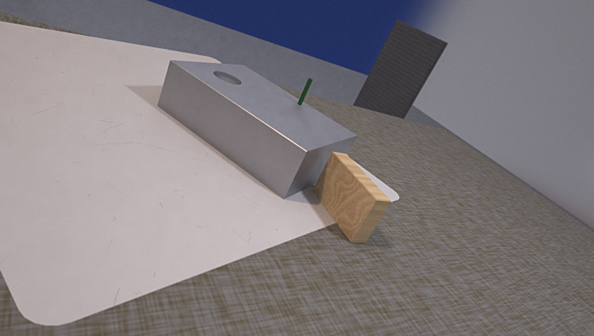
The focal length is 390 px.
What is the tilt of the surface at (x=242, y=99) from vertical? 90 deg.
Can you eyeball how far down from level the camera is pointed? 24 deg.
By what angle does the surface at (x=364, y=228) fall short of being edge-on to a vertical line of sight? 0 deg.
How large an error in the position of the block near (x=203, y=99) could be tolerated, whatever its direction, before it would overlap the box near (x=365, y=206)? 6 mm.
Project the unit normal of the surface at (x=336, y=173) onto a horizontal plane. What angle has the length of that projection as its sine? 90 deg.
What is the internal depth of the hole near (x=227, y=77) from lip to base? 4 mm.
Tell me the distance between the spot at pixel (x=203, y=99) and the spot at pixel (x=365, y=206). 190 mm.
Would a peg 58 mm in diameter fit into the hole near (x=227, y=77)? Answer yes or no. No.
